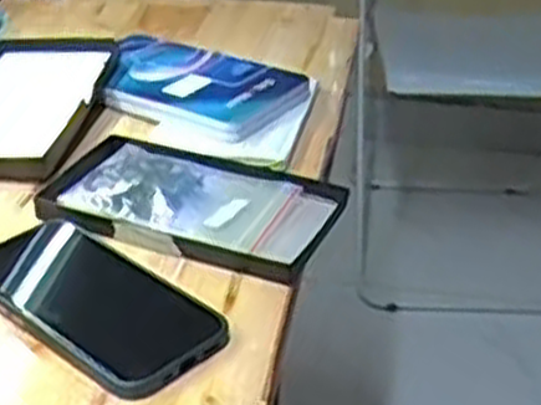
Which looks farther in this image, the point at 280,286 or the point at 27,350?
the point at 280,286

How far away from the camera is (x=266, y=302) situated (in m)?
0.549

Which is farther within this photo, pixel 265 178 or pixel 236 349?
pixel 265 178

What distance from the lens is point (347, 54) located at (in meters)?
0.852

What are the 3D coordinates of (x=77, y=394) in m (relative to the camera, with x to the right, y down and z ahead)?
(-0.095, 0.094, 0.480)

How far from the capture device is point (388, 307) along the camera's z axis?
5.857 ft

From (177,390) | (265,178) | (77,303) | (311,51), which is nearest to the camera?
(177,390)

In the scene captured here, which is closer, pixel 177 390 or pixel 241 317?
pixel 177 390

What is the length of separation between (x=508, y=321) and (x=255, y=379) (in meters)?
1.331

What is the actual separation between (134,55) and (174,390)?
0.413m

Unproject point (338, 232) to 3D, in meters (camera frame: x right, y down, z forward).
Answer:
(0.128, 0.057, 1.837)

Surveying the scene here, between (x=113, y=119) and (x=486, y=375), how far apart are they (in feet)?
3.894

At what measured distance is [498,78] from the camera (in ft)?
5.782

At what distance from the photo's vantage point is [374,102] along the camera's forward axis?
7.786 feet

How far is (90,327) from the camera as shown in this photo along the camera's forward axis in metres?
0.513

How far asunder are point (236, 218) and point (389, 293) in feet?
4.001

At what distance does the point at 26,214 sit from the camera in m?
0.626

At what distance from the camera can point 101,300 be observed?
1.748ft

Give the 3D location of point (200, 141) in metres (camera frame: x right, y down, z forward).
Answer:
(-0.051, -0.045, 0.715)

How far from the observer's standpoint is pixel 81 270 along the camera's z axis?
0.552 m

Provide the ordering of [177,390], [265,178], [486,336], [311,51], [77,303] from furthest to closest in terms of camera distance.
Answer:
[486,336] > [311,51] > [265,178] > [77,303] > [177,390]

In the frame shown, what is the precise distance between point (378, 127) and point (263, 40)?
1.434 m

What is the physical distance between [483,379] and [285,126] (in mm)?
1181
